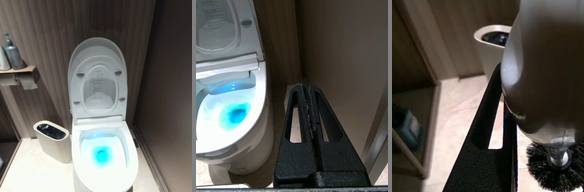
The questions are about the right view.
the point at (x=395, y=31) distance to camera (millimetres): 1079
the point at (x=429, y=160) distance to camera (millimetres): 1025
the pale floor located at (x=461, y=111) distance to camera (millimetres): 1150
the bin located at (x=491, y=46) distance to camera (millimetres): 898
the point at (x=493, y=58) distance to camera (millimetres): 949
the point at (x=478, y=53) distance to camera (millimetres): 1195
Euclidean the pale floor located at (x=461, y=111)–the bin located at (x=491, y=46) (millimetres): 359
